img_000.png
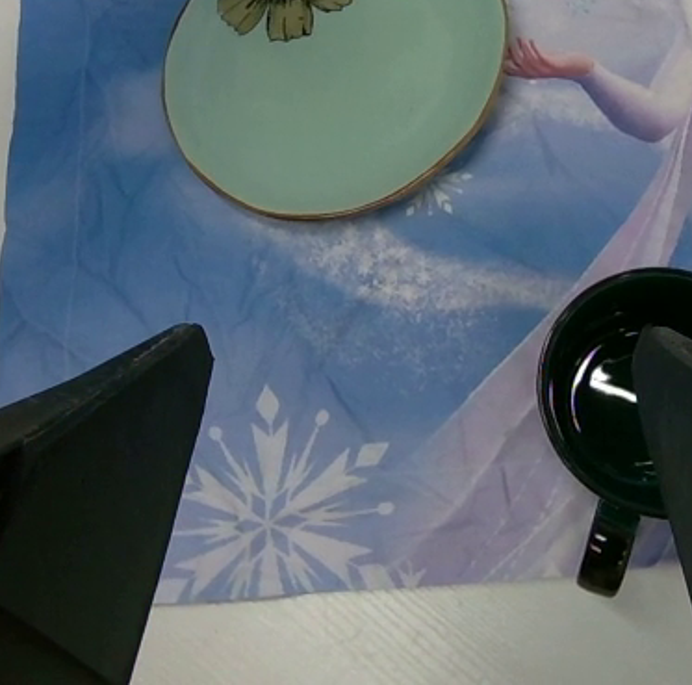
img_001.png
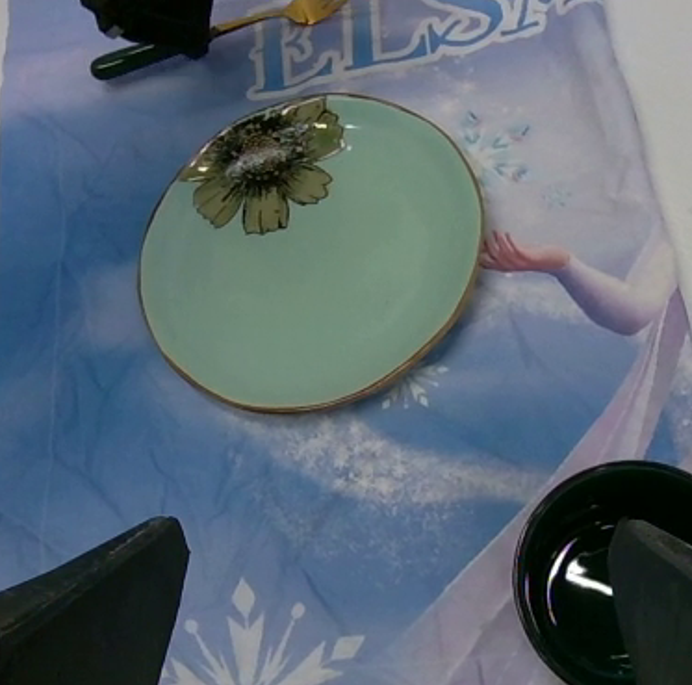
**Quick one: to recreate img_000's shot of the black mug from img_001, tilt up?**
No.

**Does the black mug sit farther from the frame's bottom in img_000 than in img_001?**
Yes.

